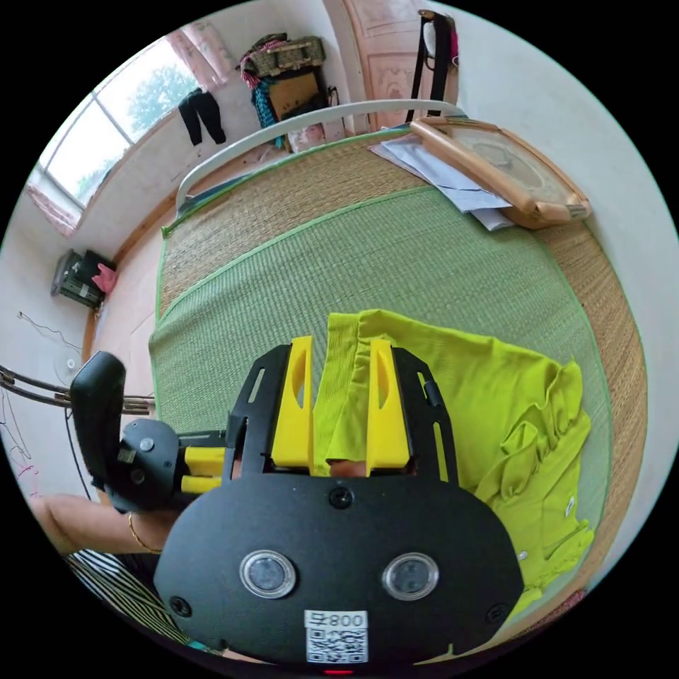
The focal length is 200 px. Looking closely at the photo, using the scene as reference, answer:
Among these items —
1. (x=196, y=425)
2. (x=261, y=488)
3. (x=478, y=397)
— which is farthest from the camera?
(x=196, y=425)

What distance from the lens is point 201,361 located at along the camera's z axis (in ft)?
0.81

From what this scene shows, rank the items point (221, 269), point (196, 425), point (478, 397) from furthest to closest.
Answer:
point (221, 269)
point (196, 425)
point (478, 397)

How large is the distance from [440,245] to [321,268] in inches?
6.64

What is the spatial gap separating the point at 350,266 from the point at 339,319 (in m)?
0.08

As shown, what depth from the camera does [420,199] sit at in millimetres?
260

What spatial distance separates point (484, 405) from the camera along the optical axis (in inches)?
7.02

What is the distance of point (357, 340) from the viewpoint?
0.702 ft

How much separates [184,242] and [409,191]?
1.543ft

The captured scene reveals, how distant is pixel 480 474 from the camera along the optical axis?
0.16 meters

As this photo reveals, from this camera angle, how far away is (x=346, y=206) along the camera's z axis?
0.907ft

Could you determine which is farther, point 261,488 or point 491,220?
point 491,220

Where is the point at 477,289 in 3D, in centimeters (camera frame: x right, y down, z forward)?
(17.2, -7.1, 21.4)

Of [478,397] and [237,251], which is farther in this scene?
[237,251]

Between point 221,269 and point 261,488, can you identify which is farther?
point 221,269

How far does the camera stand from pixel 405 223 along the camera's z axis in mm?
253

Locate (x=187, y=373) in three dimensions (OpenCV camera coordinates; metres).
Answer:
(-0.237, 0.044, 0.246)

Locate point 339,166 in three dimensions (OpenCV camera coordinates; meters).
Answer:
(-0.008, -0.366, 0.310)

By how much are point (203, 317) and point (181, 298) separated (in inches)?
3.29

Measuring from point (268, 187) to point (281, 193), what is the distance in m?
0.05

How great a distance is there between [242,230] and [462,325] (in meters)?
0.39

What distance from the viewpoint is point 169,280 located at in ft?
0.97

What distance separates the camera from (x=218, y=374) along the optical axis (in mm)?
240
